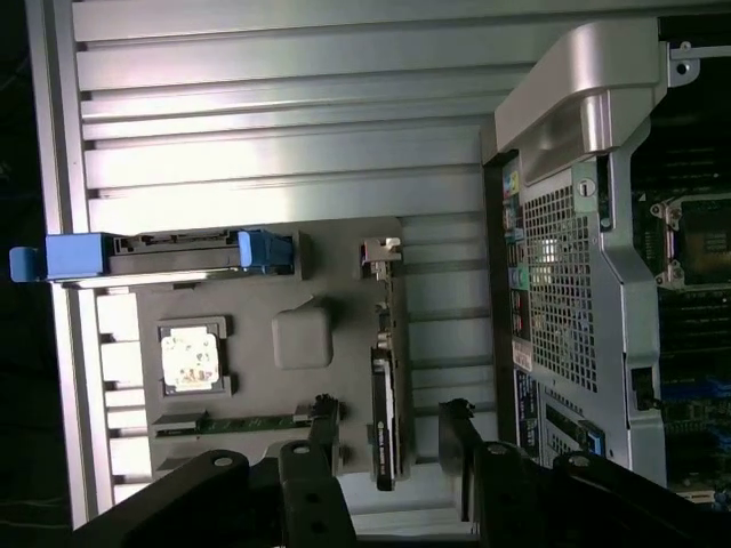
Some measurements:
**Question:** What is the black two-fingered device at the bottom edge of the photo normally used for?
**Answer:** Gripping and picking up objects

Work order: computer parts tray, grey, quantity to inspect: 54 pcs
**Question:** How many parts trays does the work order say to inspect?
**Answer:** 54 pcs

**Question:** Camera-to-spot @ (x=384, y=401) range in cm? Format: JSON
**Answer:** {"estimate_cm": 29.1}

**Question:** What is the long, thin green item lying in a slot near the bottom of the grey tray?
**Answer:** It looks like a computer memory module.

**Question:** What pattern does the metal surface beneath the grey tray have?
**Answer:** It has long parallel ridges running across it.

